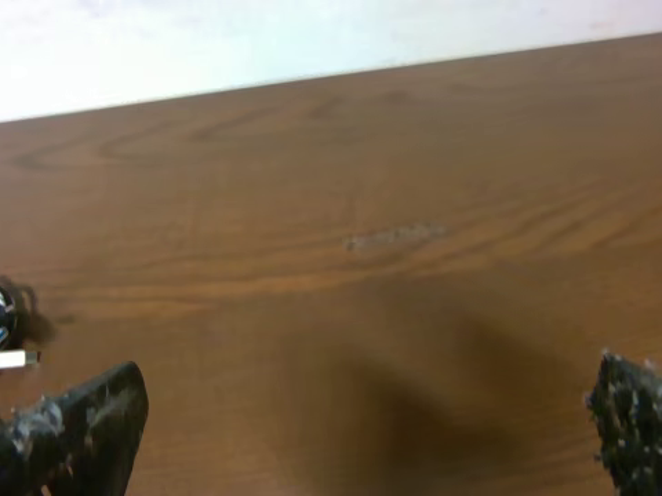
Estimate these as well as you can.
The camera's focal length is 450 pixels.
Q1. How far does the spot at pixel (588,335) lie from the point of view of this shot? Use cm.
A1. 27

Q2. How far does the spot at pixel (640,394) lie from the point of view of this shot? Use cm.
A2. 8

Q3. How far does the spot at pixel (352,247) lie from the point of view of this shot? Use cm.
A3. 35

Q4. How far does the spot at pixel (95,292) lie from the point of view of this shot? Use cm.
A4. 35

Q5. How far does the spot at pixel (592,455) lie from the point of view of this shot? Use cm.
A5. 22

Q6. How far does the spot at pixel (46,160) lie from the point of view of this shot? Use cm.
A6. 50

